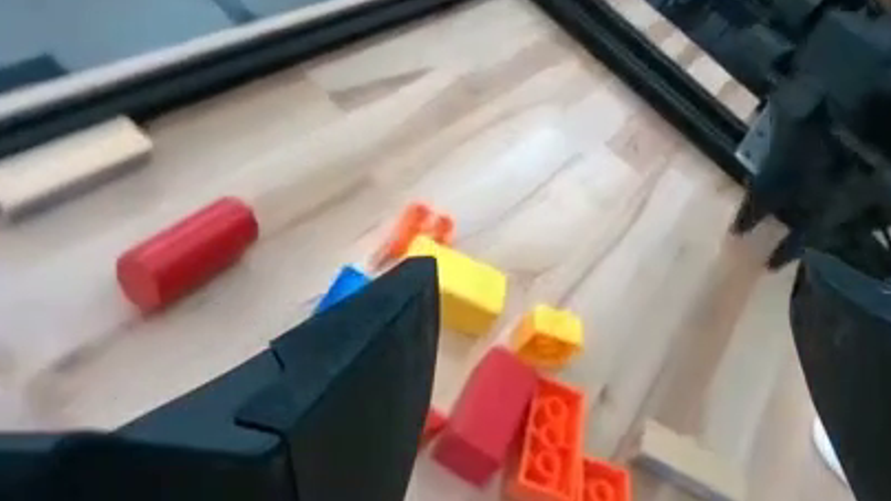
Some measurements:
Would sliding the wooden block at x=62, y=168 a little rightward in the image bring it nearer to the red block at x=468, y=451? yes
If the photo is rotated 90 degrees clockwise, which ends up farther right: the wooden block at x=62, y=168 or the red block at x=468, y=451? the wooden block
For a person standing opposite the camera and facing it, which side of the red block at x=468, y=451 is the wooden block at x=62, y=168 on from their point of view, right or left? right
